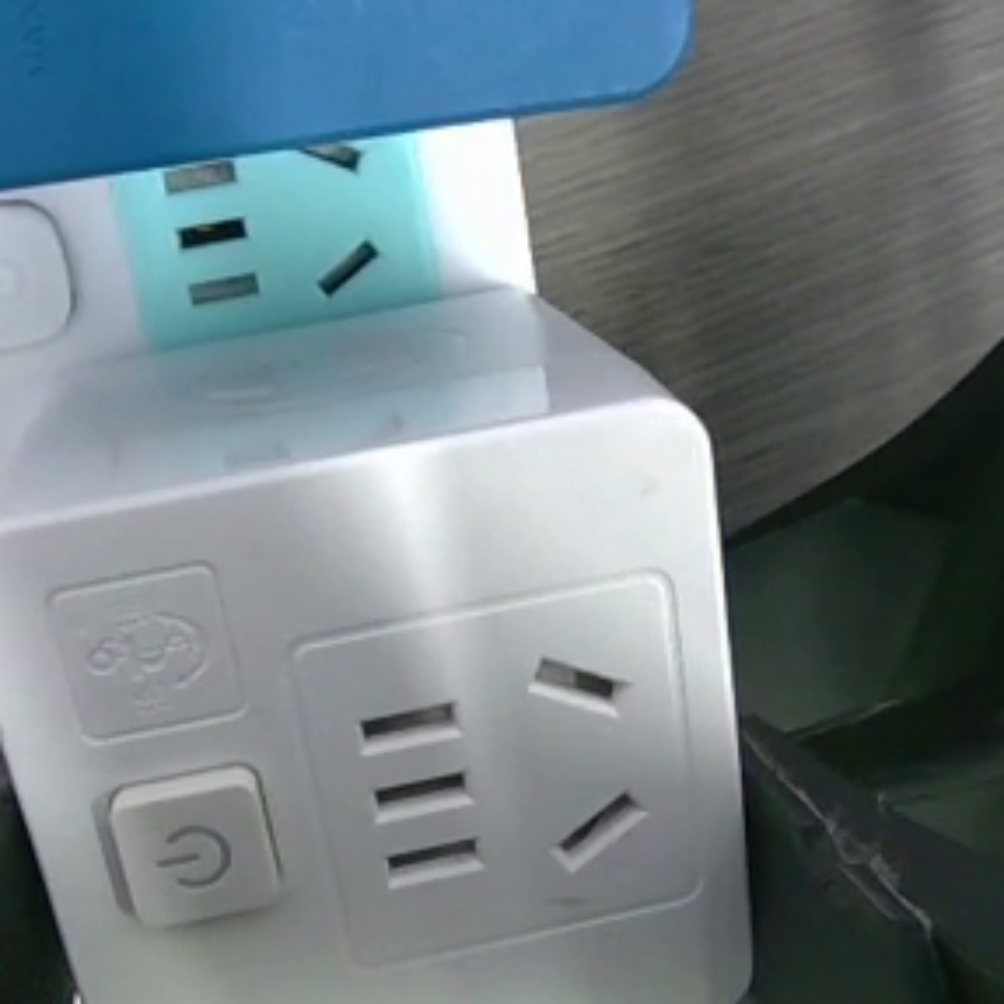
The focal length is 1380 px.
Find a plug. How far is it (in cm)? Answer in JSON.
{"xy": [348, 603], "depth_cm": 10.6}
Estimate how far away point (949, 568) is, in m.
0.203
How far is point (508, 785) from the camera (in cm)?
11.3
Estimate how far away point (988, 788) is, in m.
0.147
